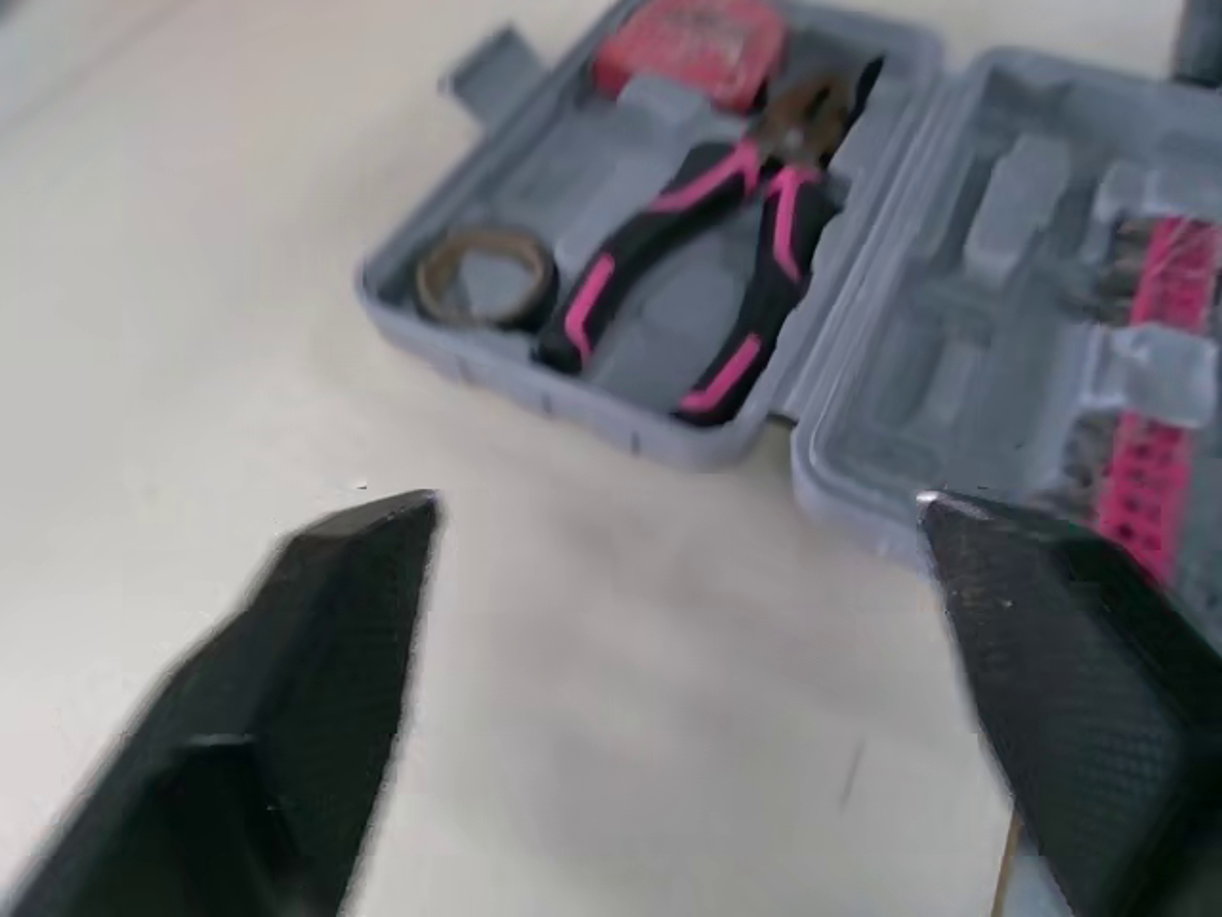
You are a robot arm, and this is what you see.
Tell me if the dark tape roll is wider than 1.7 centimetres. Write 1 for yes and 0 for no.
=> 1
